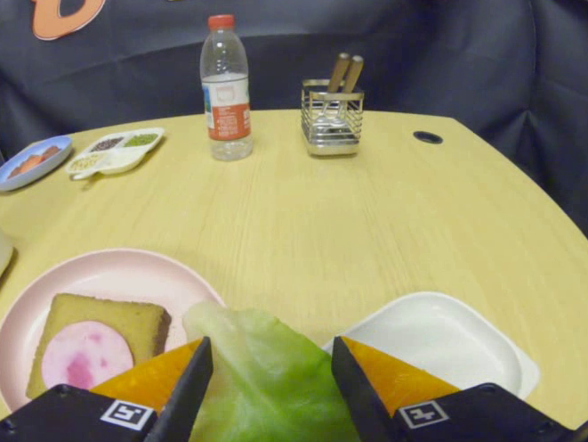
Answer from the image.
### Checking: how far is the pink ham slice seen at 88,355 from my camera right now?
Approximately 11.9 centimetres.

### Estimate the camera's range to the round pink plate seen at 97,270.
Approximately 18.6 centimetres.

### distance from the pale green lettuce leaf seen at 266,407 to the round pink plate seen at 97,270?
Approximately 17.2 centimetres.

### Range to the pale green lettuce leaf seen at 266,407?
Approximately 11.1 centimetres.

### Distance of point 225,337 from the lens?
Approximately 14.2 centimetres.

### How much distance lies between the pink ham slice seen at 88,355 and point 100,200, point to point?
Approximately 26.9 centimetres.

